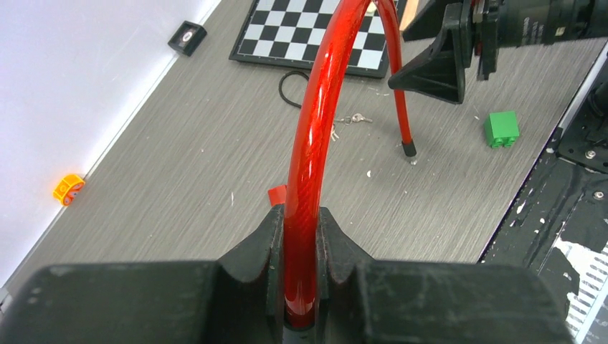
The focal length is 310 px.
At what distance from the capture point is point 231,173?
569 mm

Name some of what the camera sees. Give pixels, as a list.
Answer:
- red cable lock [315,137]

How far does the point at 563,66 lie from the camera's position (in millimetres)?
461

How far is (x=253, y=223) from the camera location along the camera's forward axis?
527 mm

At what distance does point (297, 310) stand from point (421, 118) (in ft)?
1.471

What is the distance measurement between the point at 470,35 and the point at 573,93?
327 mm

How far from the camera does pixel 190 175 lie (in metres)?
0.593

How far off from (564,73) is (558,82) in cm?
1.8

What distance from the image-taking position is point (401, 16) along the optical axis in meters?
0.544

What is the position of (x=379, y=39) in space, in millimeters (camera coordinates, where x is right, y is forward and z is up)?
(132, 539, 232)

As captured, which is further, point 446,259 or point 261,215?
point 261,215

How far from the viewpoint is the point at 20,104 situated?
0.538m

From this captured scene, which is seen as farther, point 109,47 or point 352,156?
point 109,47

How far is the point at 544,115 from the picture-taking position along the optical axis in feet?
1.469

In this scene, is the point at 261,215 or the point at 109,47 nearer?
the point at 261,215

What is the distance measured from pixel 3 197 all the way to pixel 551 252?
912mm

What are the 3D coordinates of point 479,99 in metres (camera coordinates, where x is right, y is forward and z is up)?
(0.274, 0.481, 0.115)

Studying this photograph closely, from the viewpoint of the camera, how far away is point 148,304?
32 mm
